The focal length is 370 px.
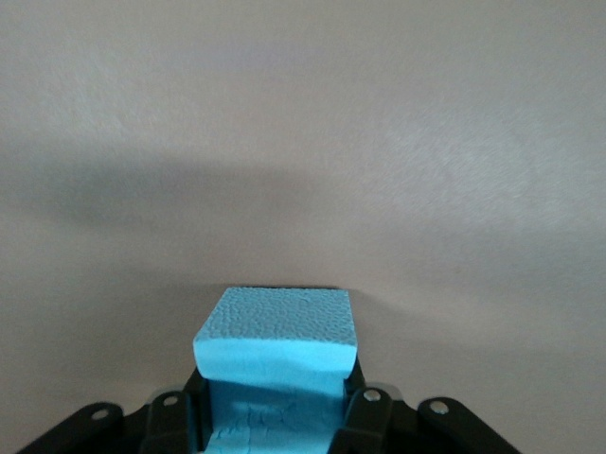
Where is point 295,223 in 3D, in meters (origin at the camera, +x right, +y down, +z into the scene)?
(-0.005, -0.002, 0.183)

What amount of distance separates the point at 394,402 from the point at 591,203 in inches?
5.72

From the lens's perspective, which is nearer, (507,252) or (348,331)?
(348,331)

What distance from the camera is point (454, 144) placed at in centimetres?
17.6

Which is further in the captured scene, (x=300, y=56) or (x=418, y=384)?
(x=418, y=384)

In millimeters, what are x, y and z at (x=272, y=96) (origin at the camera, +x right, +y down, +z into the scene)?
(-16, -63, 175)

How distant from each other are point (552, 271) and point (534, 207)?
0.114ft

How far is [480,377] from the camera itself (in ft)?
0.63

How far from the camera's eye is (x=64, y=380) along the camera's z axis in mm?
197

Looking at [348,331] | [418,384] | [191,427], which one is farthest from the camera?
[418,384]

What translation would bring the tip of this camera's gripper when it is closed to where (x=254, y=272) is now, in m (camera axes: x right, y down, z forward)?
(-0.015, -0.037, 0.023)

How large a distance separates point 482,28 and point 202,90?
135 mm

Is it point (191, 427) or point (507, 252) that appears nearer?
point (191, 427)

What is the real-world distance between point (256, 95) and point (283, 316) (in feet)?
0.34

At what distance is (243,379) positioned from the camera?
12.5cm

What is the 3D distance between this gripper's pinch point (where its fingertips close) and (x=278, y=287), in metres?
0.04

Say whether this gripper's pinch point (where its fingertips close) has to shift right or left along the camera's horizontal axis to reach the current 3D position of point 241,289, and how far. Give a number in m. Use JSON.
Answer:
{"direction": "left", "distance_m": 0.019}

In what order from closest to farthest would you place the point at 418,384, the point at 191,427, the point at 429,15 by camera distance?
the point at 191,427
the point at 429,15
the point at 418,384

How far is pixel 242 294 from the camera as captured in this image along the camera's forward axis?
0.17 m

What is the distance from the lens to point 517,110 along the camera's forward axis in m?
0.17

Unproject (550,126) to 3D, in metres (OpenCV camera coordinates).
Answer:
(0.118, -0.049, 0.175)

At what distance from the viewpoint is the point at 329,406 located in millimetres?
127

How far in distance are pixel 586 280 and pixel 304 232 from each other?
14.5 centimetres

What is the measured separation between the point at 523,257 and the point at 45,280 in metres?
0.24

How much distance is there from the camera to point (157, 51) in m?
0.17

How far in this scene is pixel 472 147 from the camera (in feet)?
0.58

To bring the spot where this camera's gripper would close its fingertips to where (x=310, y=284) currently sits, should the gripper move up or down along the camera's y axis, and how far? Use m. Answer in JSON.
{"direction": "up", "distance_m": 0.031}
